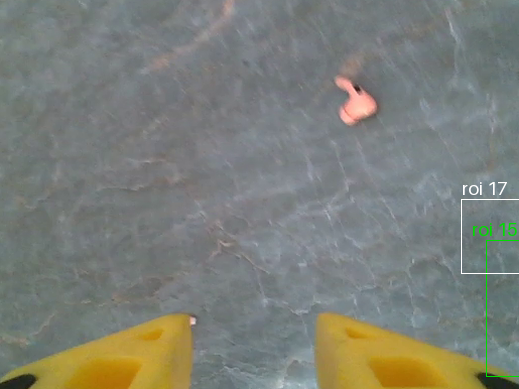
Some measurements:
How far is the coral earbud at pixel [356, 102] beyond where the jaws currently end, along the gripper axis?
Moving straight along its axis, the tool tip reaches the level of the coral earbud at pixel [356, 102] after 163 mm.

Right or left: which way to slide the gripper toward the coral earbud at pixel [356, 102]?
To bring the tool in line with the coral earbud at pixel [356, 102], nudge it right.

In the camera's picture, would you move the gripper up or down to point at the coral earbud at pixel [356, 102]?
As shown by the wrist cam, the gripper reaches the coral earbud at pixel [356, 102] in aim by moving up.

